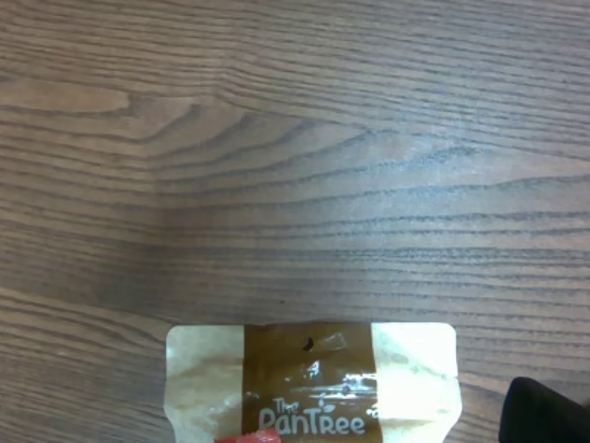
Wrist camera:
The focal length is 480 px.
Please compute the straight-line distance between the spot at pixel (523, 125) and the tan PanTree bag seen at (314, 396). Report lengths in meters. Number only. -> 0.176
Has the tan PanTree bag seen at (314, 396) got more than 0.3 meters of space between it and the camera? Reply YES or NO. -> NO
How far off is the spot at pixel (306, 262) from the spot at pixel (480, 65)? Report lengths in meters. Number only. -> 0.136
